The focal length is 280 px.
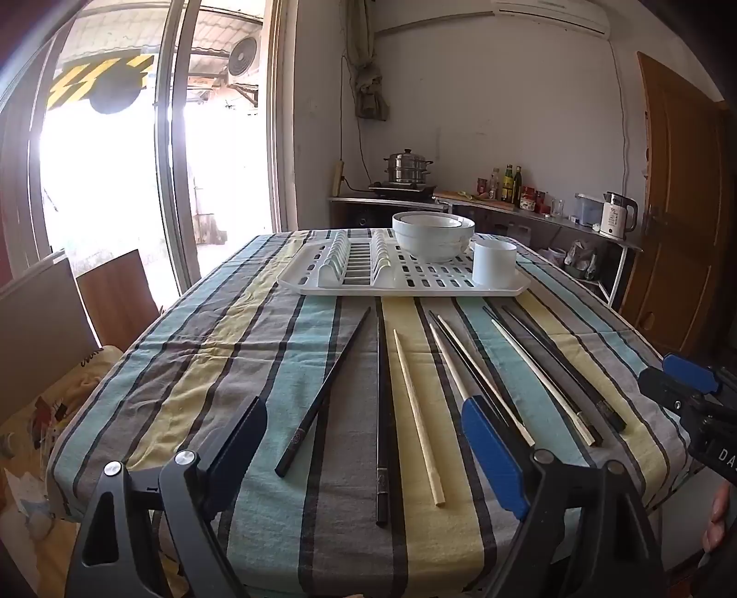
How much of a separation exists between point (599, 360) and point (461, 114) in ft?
6.130

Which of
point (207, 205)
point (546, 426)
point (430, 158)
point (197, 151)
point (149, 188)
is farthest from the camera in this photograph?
point (207, 205)

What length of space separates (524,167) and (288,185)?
1453mm

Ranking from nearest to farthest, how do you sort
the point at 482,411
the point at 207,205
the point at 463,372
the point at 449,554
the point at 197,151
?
the point at 482,411 → the point at 449,554 → the point at 463,372 → the point at 197,151 → the point at 207,205

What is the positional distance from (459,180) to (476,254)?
5.163 feet

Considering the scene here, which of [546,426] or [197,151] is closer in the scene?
[546,426]

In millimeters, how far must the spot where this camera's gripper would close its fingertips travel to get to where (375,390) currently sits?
106

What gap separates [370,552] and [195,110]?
3.711 metres

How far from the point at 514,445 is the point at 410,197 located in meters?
1.580

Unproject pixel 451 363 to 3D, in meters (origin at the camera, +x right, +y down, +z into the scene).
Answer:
(0.082, 0.039, 0.260)

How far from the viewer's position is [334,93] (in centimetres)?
131.6

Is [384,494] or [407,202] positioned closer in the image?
[384,494]

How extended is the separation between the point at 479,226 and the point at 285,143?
1251mm

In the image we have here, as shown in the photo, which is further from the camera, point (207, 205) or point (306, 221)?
point (207, 205)

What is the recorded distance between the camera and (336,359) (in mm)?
263

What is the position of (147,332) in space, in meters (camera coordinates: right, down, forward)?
(-0.299, 0.015, 0.305)

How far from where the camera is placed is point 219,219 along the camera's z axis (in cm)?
274.8

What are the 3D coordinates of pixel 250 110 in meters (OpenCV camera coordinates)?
(-1.158, -2.147, 2.090)

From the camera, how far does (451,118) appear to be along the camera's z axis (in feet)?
4.817

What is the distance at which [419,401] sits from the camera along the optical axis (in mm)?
223

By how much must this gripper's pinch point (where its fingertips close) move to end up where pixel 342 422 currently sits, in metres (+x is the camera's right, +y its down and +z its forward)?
(-0.017, 0.041, 0.073)

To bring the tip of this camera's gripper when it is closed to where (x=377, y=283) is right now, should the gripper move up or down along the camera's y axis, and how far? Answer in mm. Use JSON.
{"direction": "up", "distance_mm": 89}

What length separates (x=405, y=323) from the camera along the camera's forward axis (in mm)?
327

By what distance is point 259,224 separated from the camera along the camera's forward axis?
1610 millimetres

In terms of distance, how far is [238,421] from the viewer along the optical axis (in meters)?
0.085

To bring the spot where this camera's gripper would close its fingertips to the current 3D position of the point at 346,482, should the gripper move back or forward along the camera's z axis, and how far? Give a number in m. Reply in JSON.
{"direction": "forward", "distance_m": 0.028}

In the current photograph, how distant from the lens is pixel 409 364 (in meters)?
0.264
